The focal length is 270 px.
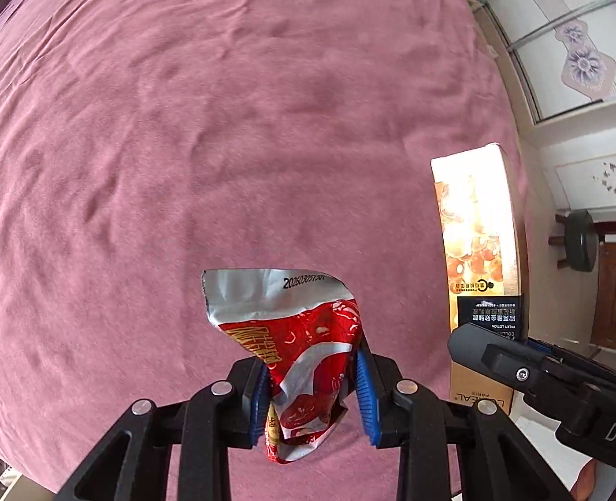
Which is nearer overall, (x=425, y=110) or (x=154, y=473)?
(x=154, y=473)

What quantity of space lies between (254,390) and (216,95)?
0.686 feet

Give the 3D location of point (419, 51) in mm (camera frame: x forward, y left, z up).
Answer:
(233, -126, 234)

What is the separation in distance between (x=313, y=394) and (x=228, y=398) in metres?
0.04

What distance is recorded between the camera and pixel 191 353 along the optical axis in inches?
6.75

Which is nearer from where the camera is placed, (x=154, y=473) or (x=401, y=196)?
(x=154, y=473)

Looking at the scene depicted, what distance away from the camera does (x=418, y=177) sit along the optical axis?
218mm

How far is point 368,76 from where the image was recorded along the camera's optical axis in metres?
0.21

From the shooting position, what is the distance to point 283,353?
8.8cm

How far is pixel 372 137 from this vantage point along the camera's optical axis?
21.0 cm

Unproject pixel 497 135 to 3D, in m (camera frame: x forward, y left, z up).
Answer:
(0.261, -0.238, 0.152)

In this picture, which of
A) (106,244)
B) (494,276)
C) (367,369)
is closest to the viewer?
(367,369)

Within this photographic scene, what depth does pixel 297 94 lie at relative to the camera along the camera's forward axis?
0.20m

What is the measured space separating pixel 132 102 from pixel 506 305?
0.978 ft

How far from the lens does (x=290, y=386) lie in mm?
87

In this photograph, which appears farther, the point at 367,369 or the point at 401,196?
the point at 401,196

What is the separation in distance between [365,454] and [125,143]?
333 mm

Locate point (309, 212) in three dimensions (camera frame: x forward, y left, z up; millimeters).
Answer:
(193, -1, 27)

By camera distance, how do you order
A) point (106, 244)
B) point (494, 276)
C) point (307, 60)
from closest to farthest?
point (494, 276) < point (106, 244) < point (307, 60)

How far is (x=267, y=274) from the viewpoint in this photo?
9.3 cm

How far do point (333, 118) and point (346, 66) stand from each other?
0.07m

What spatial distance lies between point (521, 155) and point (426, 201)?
228 millimetres

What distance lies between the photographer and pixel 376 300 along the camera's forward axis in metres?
0.20
